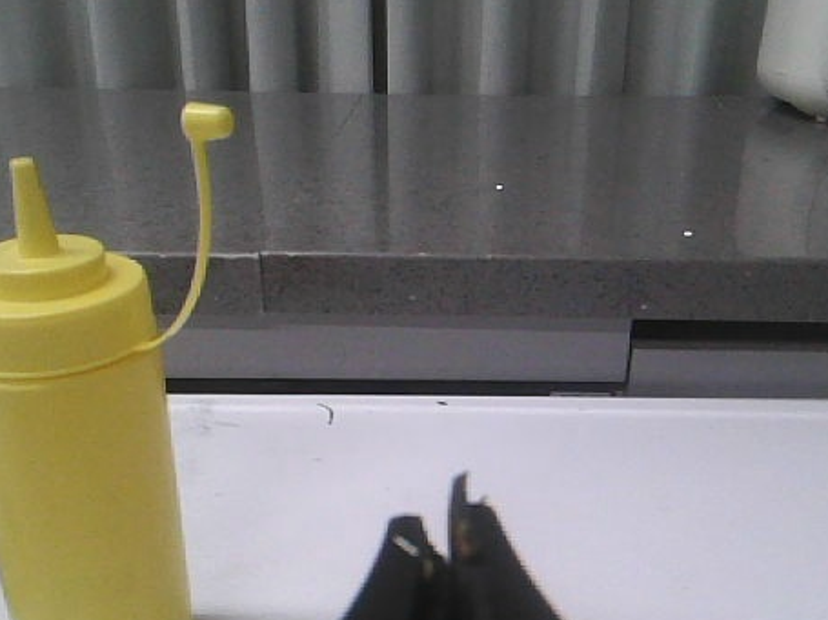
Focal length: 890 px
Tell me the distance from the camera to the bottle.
0.283 m

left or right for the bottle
Left

